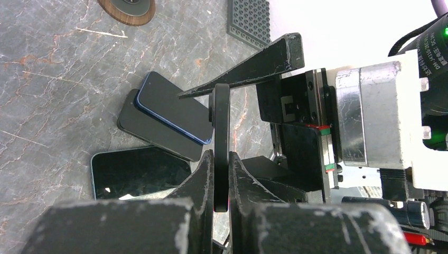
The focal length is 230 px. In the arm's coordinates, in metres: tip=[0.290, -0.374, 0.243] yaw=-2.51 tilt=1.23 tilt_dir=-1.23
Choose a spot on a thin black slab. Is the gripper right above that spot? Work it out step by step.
Thin black slab: at (222, 121)
Where the gripper would land: (124, 171)
Gap right in the image ≈ -0.023 m (as if seen from straight overhead; perspective puts the point's pixel right of the landing spot)
Gap up in the image ≈ 0.013 m
Image right, in the arm's axes = (cos(yaw), sin(yaw)) = (cos(-2.51), sin(-2.51)) = (-0.807, -0.590)
Image up, in the arm's axes = (-sin(yaw), cos(yaw)) = (0.590, -0.807)
Move = gap right × image right + gap up × image up = -0.023 × (-0.807, -0.590) + 0.013 × (0.590, -0.807) = (0.026, 0.003) m
New position = tip + move = (0.290, -0.374) + (0.026, 0.003) = (0.316, -0.371) m
Length of the move = √(0.026² + 0.003²) = 0.026 m
Lined up (within 0.02 m)? 0.026 ≥ 0.02, so no
